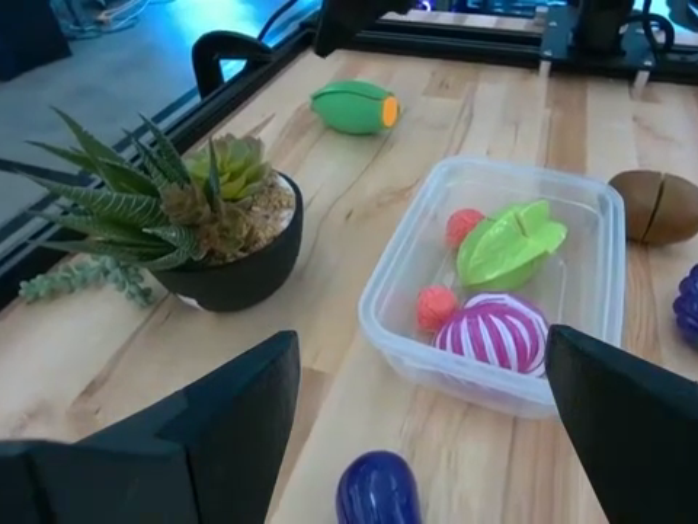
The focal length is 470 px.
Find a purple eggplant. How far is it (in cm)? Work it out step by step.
Pixel: (377, 489)
Opposite edges: (338, 487), (416, 487)
Size in pixels = 416 − 338 = 78 px
True size ≈ 3.3 cm
Distance from the camera = focal length × true size ÷ size in pixels = 470 × 3.3 ÷ 78 = 19.9 cm
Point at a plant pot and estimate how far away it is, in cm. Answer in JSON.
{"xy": [224, 288], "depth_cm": 26.6}
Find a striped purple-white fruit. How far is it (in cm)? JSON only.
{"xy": [493, 332], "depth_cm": 23.1}
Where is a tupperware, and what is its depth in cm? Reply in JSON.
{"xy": [573, 288], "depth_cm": 31.0}
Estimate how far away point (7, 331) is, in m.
0.293
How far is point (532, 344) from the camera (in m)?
0.233
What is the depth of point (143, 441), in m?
0.059
